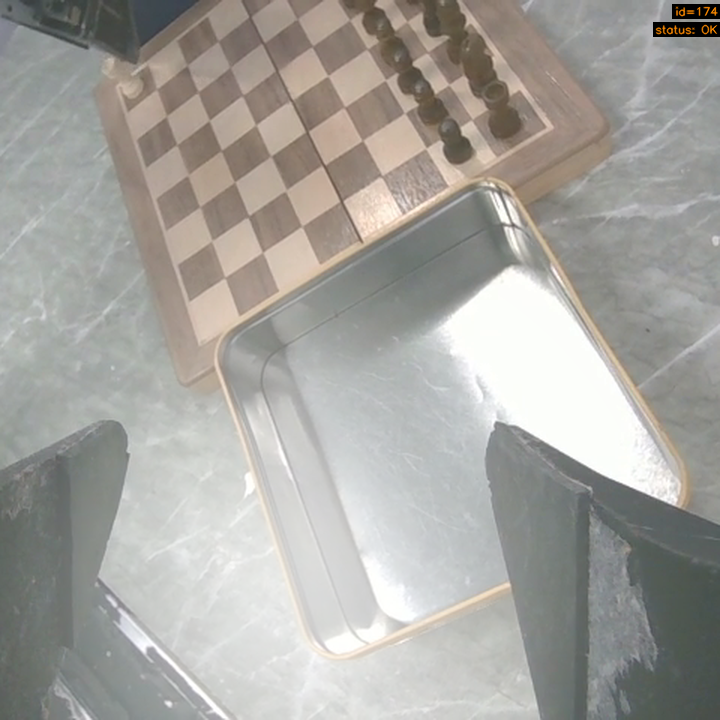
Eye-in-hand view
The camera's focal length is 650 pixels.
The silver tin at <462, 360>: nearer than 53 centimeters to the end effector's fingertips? yes
